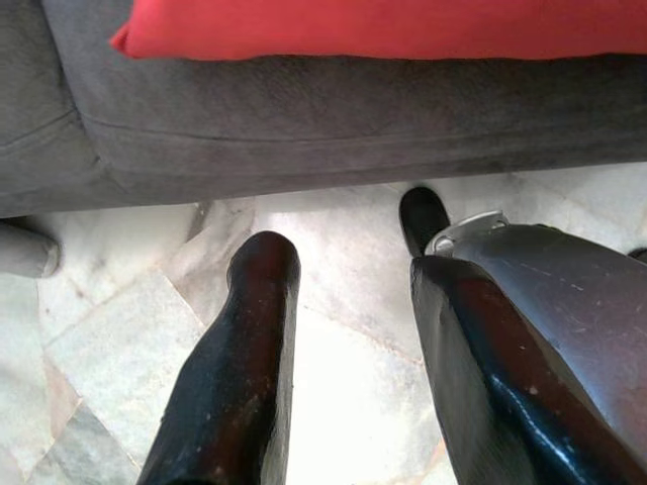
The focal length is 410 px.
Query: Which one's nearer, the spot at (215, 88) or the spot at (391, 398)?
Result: spot at (215, 88)
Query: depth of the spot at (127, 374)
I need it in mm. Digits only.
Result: 724
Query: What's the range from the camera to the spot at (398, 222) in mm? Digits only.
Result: 631
